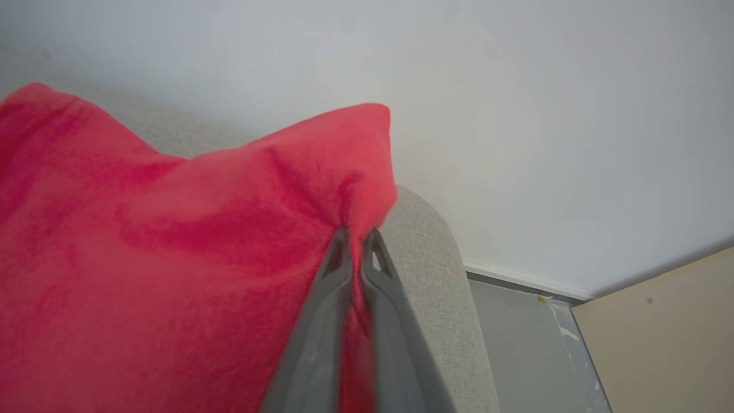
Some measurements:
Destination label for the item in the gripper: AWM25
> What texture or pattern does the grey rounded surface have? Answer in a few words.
Fine, speckled texture
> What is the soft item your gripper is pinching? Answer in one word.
Cloth
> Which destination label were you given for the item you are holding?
The destination label is AWM25.
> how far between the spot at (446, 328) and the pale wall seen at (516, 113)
roughly 31.2 centimeters
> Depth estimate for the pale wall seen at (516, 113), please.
roughly 37.8 centimeters
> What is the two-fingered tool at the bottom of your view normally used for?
It is normally used for grasping and holding objects.
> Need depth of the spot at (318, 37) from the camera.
roughly 30.9 centimeters
